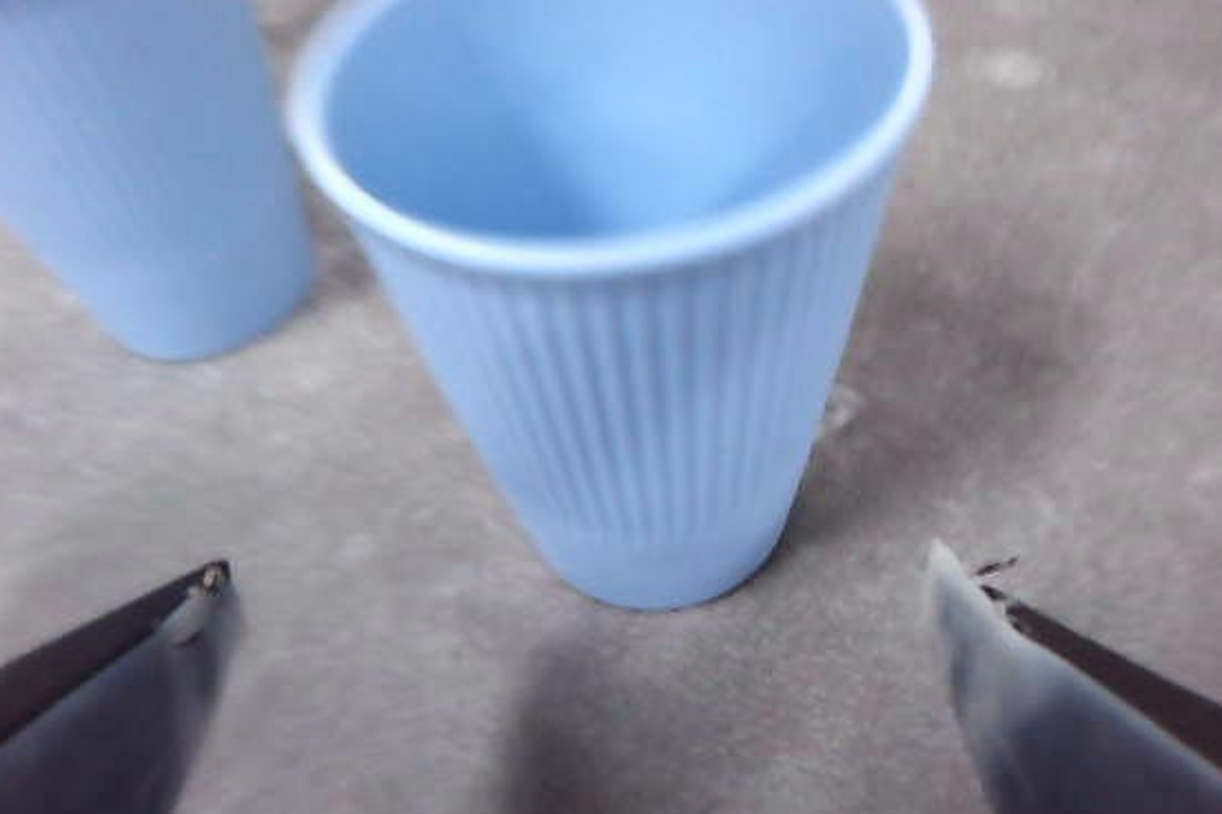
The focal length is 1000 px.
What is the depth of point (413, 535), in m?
0.214
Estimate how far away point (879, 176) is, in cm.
11.8
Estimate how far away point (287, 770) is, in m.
0.184
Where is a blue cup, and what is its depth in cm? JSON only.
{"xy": [604, 129], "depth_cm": 18.0}
